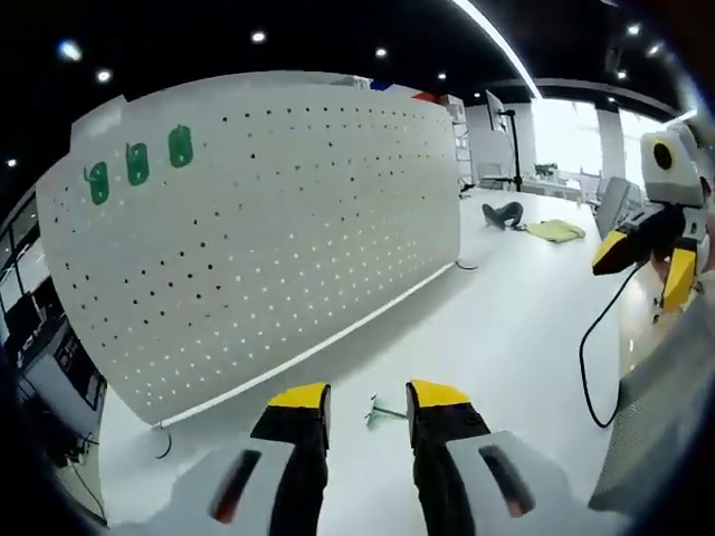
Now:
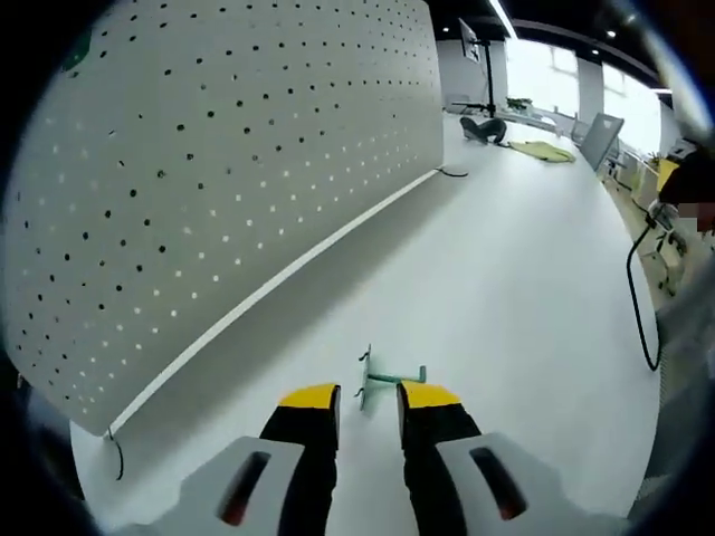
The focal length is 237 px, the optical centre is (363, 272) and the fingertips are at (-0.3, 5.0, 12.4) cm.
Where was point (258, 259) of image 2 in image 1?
[295, 326]
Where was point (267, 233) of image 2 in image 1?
[304, 310]
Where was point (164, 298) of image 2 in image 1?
[224, 340]
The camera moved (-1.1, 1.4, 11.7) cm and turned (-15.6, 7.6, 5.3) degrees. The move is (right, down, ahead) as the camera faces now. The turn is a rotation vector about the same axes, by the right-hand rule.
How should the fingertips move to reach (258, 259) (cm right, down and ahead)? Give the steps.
Match in image 1: (295, 326)
Lens distortion: too large to triangulate
Depth ~ 20.9 cm
Right of the camera ~ -10.0 cm
Down from the camera ~ -1.3 cm
From the fingertips = (right, down, depth) - fingertips = (-10.0, -1.3, 20.9) - (-0.3, 5.0, 12.4) = (-9.7, -6.3, 8.5) cm
If I closed now, would that point be between the fingertips? no
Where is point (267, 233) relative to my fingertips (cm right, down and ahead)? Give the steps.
Match in image 1: (304, 310)
Lens distortion: too large to triangulate
Depth ~ 20.8 cm
Right of the camera ~ -9.1 cm
Down from the camera ~ -3.7 cm
From the fingertips = (right, down, depth) - fingertips = (-9.1, -3.7, 20.8) - (-0.3, 5.0, 12.4) = (-8.8, -8.7, 8.4) cm
If I closed now, would that point be between the fingertips? no
